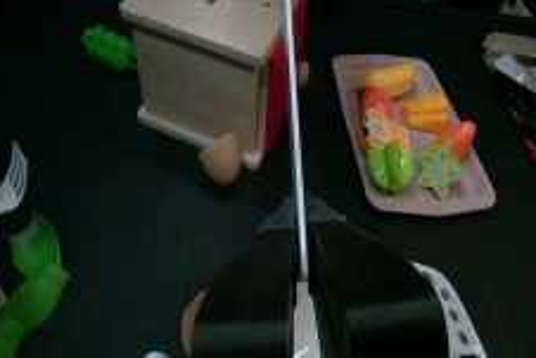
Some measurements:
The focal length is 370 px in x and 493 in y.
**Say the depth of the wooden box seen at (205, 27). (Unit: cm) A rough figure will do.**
34

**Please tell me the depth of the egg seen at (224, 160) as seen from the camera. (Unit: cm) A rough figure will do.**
36

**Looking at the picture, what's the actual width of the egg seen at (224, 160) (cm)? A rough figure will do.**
4

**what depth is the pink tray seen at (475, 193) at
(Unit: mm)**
421

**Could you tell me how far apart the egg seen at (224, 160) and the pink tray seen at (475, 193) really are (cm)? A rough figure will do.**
28

